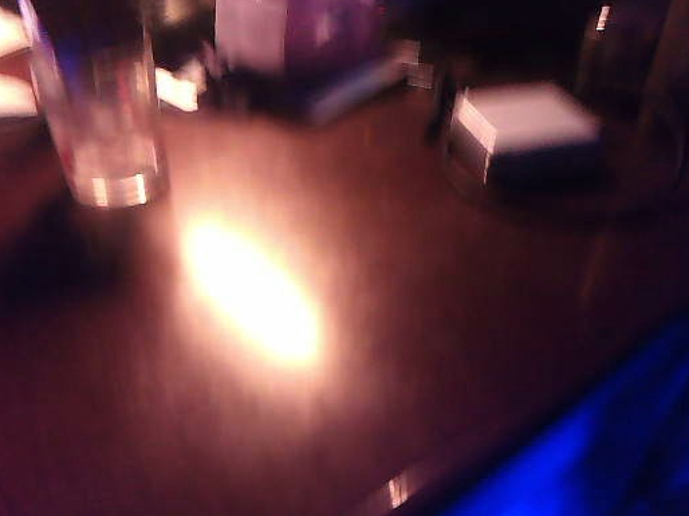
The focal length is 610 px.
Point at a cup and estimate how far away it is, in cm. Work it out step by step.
Pixel: (93, 66)
Opposite edges: (42, 107), (155, 86)
Size in pixels = sqrt((155 - 42)^2 + (107 - 86)^2) = 115 px
True size: about 7.5 cm
Distance from the camera = focal length * true size / size in pixels = 610 * 7.5 / 115 = 39.8 cm
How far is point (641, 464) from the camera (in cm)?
85.5
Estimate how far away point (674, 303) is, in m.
0.31
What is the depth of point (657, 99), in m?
0.45
